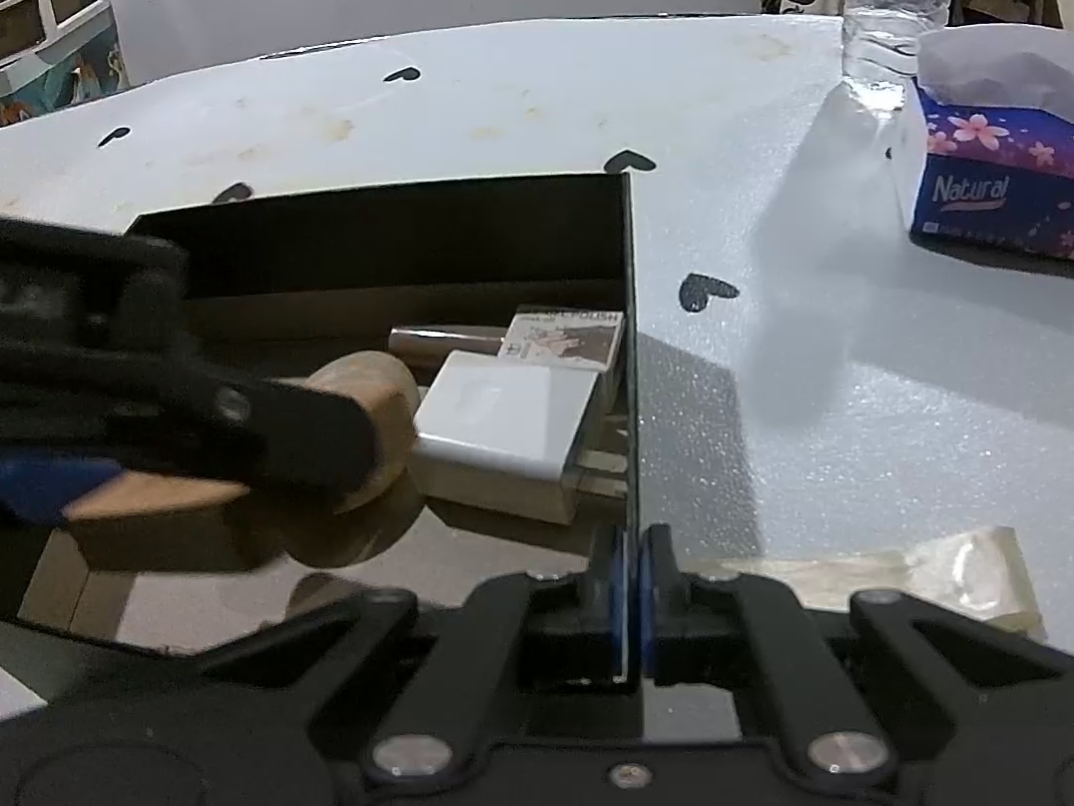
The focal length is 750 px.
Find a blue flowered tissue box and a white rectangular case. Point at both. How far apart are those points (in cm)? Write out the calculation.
Blue flowered tissue box: pixel (1031, 195), depth ≈ 29.2 cm
White rectangular case: pixel (502, 434), depth ≈ 21.0 cm
Offset across the image ≈ 23.3 cm
Depth offset = 29.2 - 21.0 = 8.2 cm
Total distance = √(offset across the image² + depth offset²) = √(23.3² + 8.2²) = 24.7 cm
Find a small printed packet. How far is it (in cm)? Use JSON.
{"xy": [567, 345], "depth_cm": 24.7}
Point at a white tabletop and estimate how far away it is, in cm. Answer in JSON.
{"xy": [921, 424], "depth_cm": 24.6}
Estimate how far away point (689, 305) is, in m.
0.296
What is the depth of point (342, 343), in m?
0.280
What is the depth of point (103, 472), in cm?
14.6
